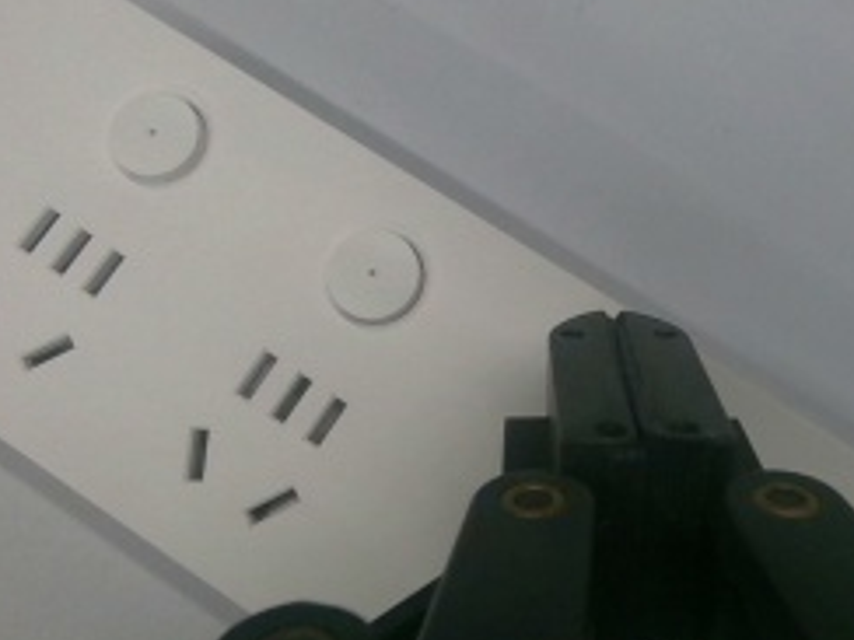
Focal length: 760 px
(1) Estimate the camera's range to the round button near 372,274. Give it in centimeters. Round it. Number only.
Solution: 11
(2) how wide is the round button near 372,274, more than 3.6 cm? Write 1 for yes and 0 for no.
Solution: 0
